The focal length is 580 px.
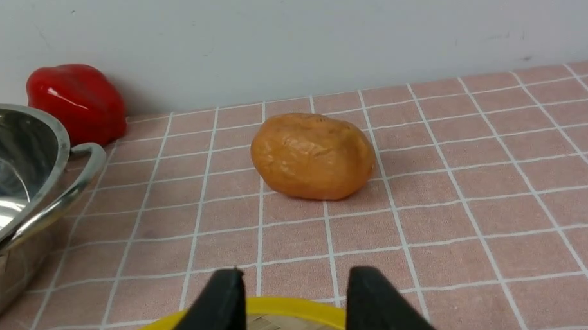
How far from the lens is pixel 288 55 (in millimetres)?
533

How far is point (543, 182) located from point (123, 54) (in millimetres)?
371

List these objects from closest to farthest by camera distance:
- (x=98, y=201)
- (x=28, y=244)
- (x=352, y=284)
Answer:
(x=352, y=284) → (x=28, y=244) → (x=98, y=201)

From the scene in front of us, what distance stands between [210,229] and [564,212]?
225mm

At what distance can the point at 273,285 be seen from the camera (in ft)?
1.15

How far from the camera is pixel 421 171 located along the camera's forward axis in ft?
1.36

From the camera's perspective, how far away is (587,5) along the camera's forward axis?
0.50m

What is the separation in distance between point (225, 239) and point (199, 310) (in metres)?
0.30

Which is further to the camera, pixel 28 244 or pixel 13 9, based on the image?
pixel 13 9

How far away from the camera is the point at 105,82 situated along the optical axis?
1.738 feet

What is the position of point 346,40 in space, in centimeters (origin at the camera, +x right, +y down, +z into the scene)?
(4.7, -11.2, 52.4)

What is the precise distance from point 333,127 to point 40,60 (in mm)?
313

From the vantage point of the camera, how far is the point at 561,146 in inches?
16.22

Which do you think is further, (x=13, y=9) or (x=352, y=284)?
(x=13, y=9)

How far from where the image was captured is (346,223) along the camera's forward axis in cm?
38.5

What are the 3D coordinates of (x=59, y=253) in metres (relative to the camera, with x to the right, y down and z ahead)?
(-0.166, 0.063, 0.410)

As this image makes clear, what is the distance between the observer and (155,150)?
0.52 m
